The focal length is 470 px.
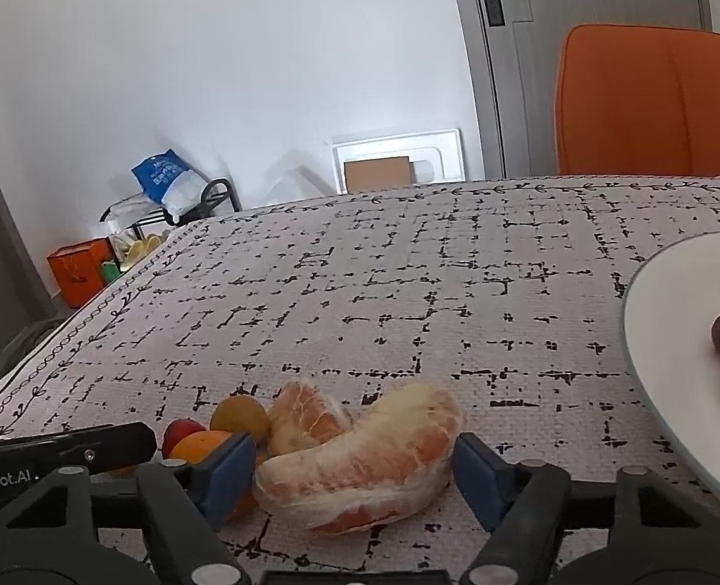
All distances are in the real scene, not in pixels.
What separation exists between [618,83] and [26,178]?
8.782 ft

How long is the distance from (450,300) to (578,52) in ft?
1.678

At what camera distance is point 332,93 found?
5.239 feet

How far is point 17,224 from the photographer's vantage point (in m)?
2.076

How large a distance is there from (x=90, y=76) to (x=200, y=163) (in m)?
0.722

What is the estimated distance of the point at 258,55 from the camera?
1.575 m

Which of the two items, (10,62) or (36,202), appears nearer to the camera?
(10,62)

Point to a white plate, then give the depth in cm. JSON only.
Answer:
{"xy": [678, 352], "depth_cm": 16.8}

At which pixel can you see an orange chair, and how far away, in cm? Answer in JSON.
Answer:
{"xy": [684, 106], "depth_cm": 55.4}

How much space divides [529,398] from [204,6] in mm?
1862

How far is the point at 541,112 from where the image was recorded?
1.426 meters

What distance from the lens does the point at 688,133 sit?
561mm

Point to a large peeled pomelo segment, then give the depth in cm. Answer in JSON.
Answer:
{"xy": [361, 473], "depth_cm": 15.0}

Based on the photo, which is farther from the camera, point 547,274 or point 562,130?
point 562,130

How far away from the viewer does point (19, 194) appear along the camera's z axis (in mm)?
2051

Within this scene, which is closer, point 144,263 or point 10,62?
point 144,263

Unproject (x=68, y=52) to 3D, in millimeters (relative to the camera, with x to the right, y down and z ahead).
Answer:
(-1341, -1145, 1685)

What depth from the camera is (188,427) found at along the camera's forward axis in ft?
0.628

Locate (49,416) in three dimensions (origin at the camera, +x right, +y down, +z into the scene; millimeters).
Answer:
(-201, 76, 250)

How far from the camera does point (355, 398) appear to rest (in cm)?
21.6
